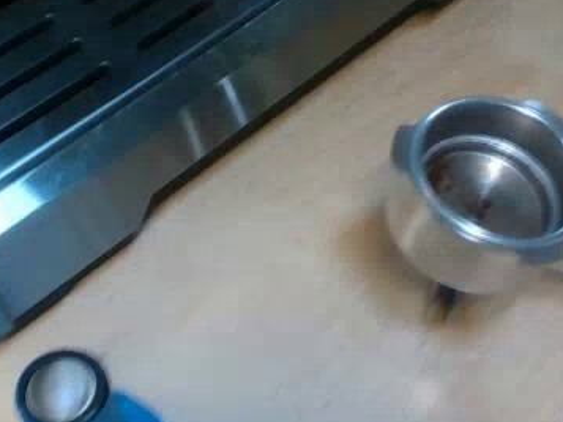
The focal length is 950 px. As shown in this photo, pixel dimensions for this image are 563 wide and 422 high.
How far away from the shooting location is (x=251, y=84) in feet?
1.155

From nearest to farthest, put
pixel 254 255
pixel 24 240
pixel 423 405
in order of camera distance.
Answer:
pixel 24 240 < pixel 423 405 < pixel 254 255

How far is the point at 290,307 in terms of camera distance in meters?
0.346

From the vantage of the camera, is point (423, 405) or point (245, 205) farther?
point (245, 205)

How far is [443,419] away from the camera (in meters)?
0.324

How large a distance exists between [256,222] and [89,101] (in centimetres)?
8.1

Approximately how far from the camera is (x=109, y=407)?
0.253m

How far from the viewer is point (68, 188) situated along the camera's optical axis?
310mm

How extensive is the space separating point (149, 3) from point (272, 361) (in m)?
0.139

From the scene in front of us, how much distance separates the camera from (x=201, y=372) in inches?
12.98

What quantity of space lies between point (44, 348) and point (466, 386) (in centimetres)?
14.7

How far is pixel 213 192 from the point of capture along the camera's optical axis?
0.373 m

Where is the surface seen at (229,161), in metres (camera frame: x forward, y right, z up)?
(0.382, -0.021, 0.020)

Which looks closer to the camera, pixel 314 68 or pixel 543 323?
pixel 543 323

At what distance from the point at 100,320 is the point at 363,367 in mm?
95

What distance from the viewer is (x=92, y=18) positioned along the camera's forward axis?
1.135 feet

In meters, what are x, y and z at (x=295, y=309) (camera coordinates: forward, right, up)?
(0.345, 0.005, -0.036)

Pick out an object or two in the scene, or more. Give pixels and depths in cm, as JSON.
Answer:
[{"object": "flat drip tray", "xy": [49, 66], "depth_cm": 33.6}]
